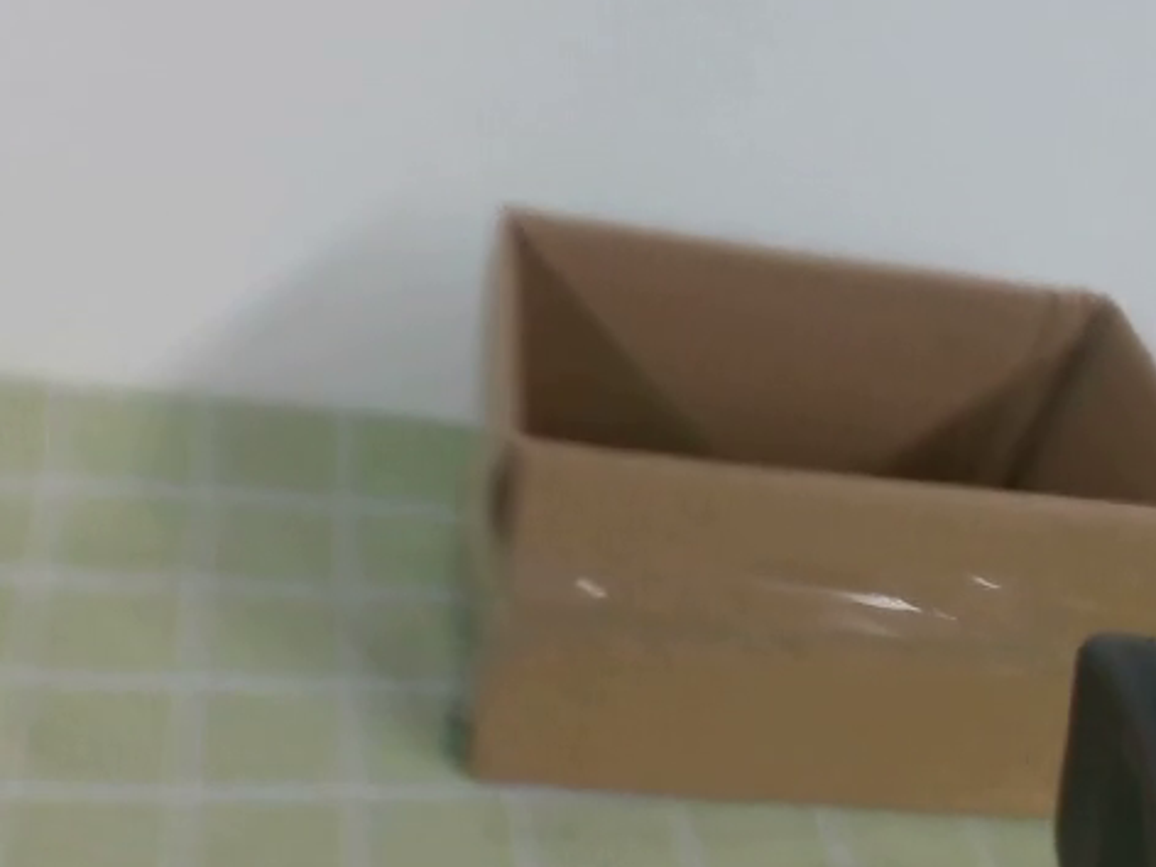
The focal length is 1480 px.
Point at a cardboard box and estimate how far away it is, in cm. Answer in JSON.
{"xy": [833, 562], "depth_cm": 39.3}
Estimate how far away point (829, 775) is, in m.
0.461
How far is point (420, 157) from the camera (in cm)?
49.9
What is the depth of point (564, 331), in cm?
46.7
